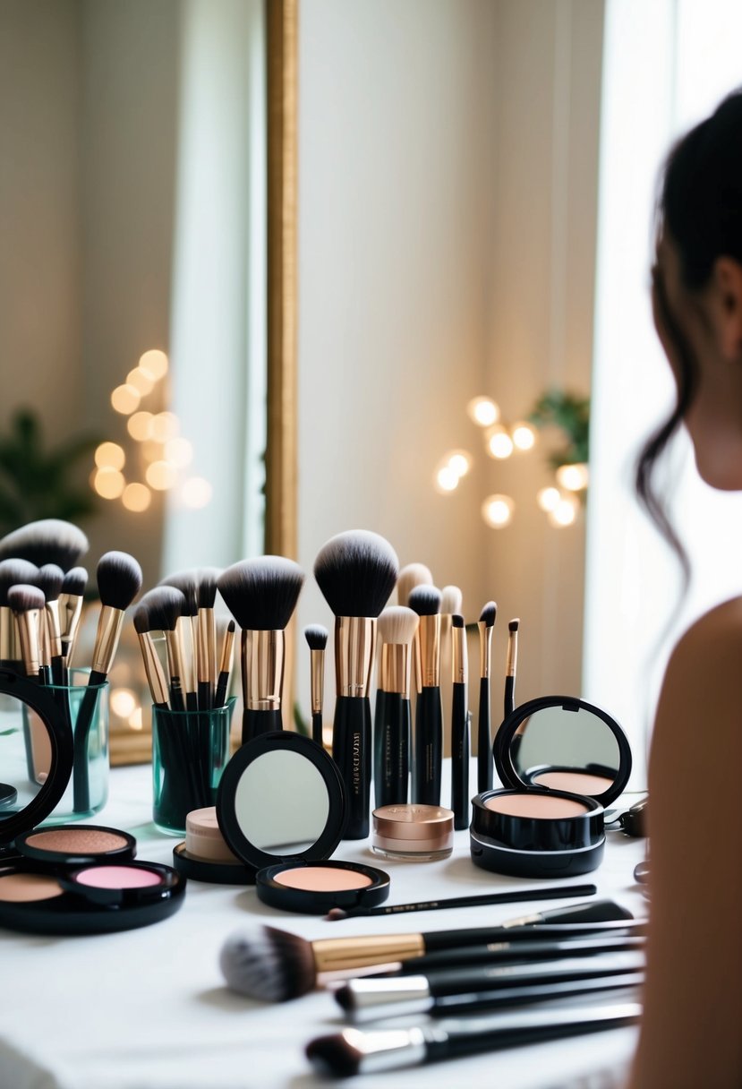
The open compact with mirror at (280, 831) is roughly 83 mm across.
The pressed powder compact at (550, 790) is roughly 68 mm across.
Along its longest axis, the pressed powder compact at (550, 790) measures 108 mm.
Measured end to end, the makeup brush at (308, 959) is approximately 178 mm.
